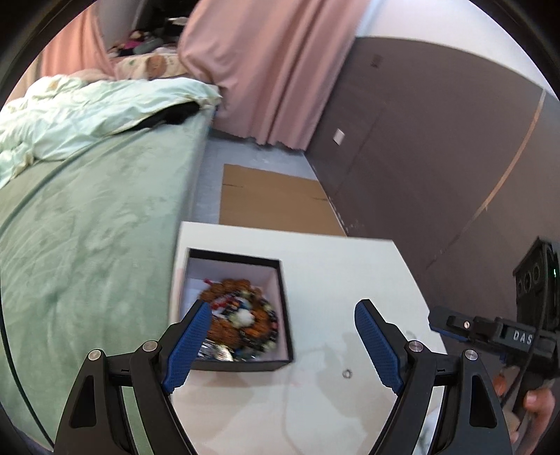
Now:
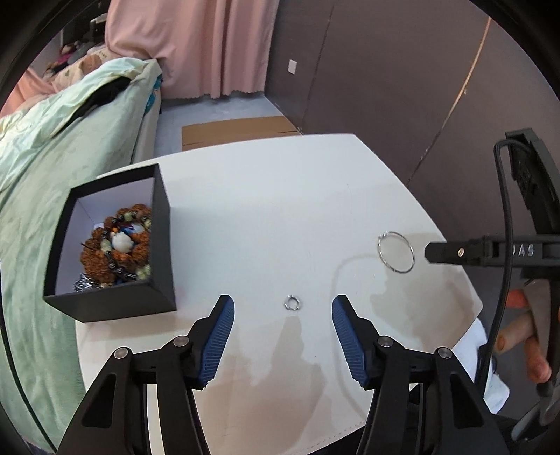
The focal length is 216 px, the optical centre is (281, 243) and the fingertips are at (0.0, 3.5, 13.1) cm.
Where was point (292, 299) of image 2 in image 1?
[347, 371]
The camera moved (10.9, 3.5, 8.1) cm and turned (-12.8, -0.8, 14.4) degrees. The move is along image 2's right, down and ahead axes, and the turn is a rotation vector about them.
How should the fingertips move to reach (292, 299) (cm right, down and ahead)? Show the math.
Match in image 1: (347, 371)
Lens distortion: too large to triangulate
Depth: about 17.5 cm
Right of the camera = (x - centre x) * depth / focal length = (292 - 281) * 17.5 / 216 = 0.9 cm
Down from the camera = (y - centre y) * depth / focal length = (299 - 243) * 17.5 / 216 = 4.5 cm
Offset = (right, down, depth) - fingertips = (0.9, 4.5, 17.5) - (0.0, 3.5, 13.1) = (0.9, 1.0, 4.4) cm
Would closing now pinch that exact spot? no
